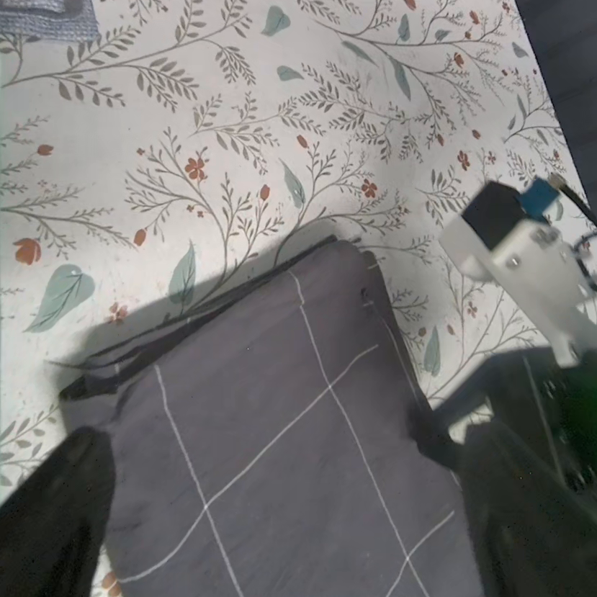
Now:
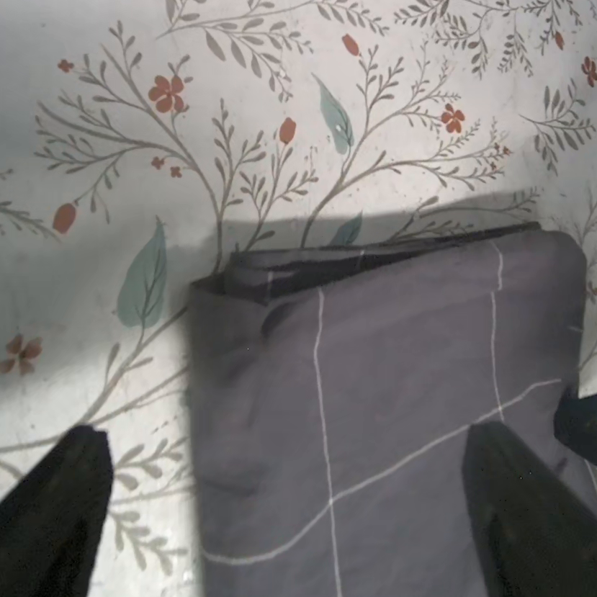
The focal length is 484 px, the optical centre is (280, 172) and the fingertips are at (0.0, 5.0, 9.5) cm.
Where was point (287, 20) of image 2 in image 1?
[263, 126]
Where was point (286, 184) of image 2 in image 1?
[265, 225]
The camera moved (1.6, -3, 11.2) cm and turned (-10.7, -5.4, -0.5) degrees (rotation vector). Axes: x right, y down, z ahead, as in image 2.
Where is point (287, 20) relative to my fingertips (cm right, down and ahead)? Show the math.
Same point in image 1: (263, 126)
Lens distortion: small
Without the rotation = (263, 126) rotated by (10.7, 5.4, 0.5) degrees = (310, 32)
Parallax in x = 310 - 287 = 23 px
Pixels from centre = 310 - 280 = 30 px
Depth = (focal length × move right - pixels from centre × move ahead) / parallax = (484 × 1.6 - 30 × 11.2) / 23 = (774.4 - 336) / 23 = 438.4 / 23 = 19.1 cm
Right of the camera ≈ 0.3 cm
Down from the camera ≈ -5.6 cm
From the fingertips = (right, down, depth) - fingertips = (0.3, -5.6, 19.1) - (0.0, 5.0, 9.5) = (0.3, -10.6, 9.6) cm
Between the fingers? no
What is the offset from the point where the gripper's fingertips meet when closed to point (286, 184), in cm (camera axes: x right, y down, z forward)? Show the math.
Same point in image 1: (265, 225)
Lens distortion: small, but non-square pixels can throw off triangulation
Depth ≈ 18.3 cm
Right of the camera = (x - centre x) × depth / focal length = (286 - 280) × 18.3 / 484 = 0.2 cm
Down from the camera = (y - centre y) × depth / focal length = (184 - 172) × 18.3 / 484 = 0.5 cm
From the fingertips = (right, down, depth) - fingertips = (0.2, 0.5, 18.3) - (0.0, 5.0, 9.5) = (0.2, -4.5, 8.8) cm
Between the fingers? no
